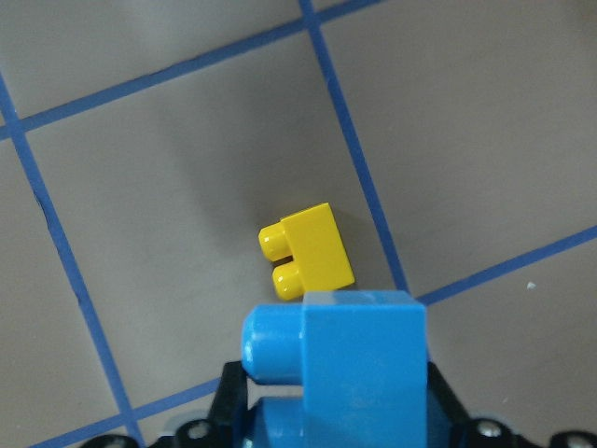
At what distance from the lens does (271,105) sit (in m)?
0.341

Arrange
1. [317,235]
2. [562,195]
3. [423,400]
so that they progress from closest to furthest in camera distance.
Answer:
[423,400]
[317,235]
[562,195]

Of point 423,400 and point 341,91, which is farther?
point 341,91

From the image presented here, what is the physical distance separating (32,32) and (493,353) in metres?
0.447

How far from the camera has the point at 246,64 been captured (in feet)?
1.110

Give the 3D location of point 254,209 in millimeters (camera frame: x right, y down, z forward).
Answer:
(-37, -13, 345)

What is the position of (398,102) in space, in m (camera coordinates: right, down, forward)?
(0.079, -0.100, 0.348)

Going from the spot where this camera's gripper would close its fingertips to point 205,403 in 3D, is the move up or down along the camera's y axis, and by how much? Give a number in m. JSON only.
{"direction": "down", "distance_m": 0.086}

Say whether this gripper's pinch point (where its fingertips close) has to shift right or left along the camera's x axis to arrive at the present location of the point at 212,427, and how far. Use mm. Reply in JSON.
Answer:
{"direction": "left", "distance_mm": 35}

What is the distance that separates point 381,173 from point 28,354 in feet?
1.026

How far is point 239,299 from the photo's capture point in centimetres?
34.7

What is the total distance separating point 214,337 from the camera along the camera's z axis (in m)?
0.347

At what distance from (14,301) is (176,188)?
15.3 cm

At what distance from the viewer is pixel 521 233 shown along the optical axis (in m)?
0.361

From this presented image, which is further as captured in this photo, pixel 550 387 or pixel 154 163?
pixel 550 387

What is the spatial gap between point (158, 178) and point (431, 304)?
0.243 meters

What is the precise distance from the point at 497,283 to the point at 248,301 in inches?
8.17

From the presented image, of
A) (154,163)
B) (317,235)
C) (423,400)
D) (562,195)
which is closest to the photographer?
(423,400)

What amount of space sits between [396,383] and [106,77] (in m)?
0.314

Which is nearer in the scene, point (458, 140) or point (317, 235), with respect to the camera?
point (317, 235)

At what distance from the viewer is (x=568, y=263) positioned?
0.365 m

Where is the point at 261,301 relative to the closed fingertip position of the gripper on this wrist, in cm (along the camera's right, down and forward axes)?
(-4.4, 0.3, 18.9)

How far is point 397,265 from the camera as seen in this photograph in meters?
0.355

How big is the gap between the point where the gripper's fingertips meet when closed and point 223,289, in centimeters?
20.0

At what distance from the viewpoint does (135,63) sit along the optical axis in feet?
1.091

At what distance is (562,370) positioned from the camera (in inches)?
14.55

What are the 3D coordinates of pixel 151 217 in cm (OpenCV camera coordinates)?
(-11.7, -0.6, 33.9)
